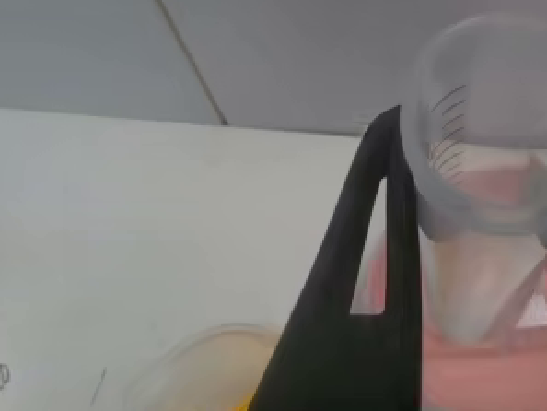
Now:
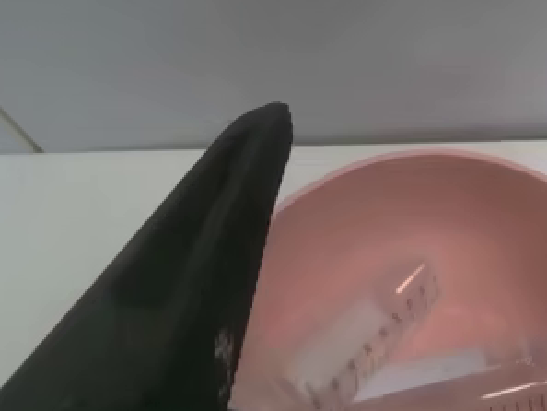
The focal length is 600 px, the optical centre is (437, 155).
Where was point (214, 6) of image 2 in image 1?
[368, 50]
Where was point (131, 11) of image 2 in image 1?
[311, 48]
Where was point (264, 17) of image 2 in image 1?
[400, 59]
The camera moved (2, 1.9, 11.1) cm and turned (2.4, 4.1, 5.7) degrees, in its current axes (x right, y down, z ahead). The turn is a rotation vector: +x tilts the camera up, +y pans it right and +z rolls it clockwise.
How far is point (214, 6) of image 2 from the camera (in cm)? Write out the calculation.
Same point in image 1: (368, 50)
Lens distortion: small
Without the rotation = (368, 50) rotated by (-2.4, -4.1, -5.7) degrees = (316, 84)
Parallax in x = 316 - 214 = 102 px
Pixels from centre = 316 - 437 = -121 px
Depth = (focal length * move right - pixels from centre * move ahead) / parallax = (600 * 2 - (-121) * 11.1) / 102 = (1200 - (-1343.1)) / 102 = 2543.1 / 102 = 24.9 cm
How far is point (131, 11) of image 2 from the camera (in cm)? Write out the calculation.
Same point in image 1: (311, 48)
Lens distortion: small
Without the rotation = (311, 48) rotated by (-2.4, -4.1, -5.7) degrees = (257, 87)
Parallax in x = 257 - 131 = 126 px
Pixels from centre = 257 - 437 = -180 px
Depth = (focal length * move right - pixels from centre * move ahead) / parallax = (600 * 2 - (-180) * 11.1) / 126 = (1200 - (-1998)) / 126 = 3198 / 126 = 25.4 cm
